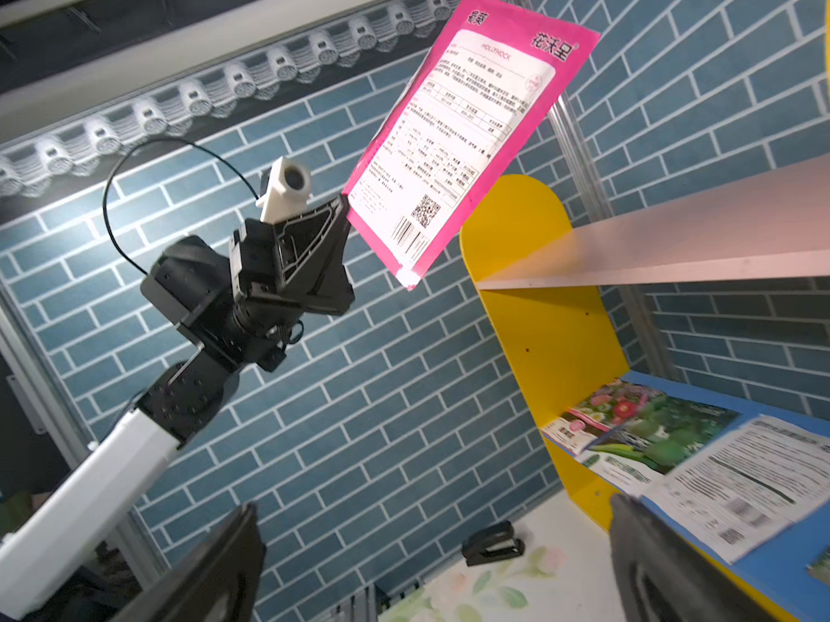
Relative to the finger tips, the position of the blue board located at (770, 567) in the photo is lower.
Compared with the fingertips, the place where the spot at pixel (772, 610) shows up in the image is lower.
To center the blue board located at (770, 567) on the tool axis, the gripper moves 0.281 m right and 0.231 m down.
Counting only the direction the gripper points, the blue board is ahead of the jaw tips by 0.123 m.
